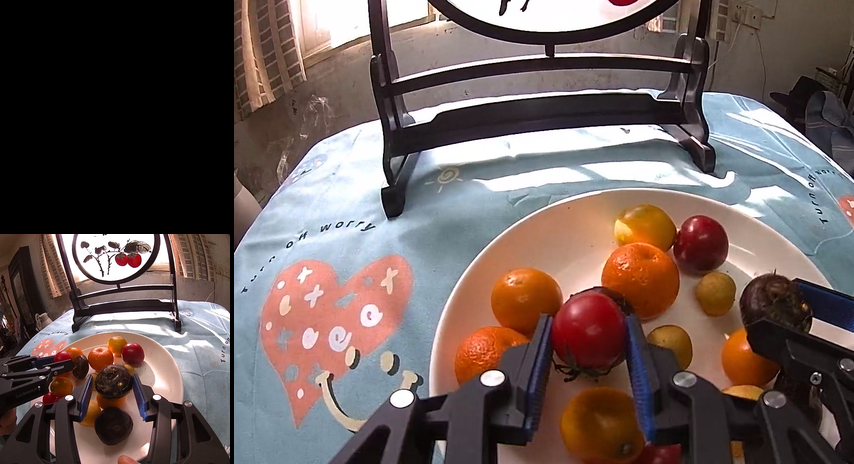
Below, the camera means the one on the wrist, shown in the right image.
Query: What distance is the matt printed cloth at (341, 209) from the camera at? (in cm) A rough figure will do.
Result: 24
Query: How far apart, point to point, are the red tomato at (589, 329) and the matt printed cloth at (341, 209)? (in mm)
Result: 296
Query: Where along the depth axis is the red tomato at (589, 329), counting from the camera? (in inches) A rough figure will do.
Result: 4
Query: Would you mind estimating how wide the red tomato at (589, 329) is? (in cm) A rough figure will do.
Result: 3
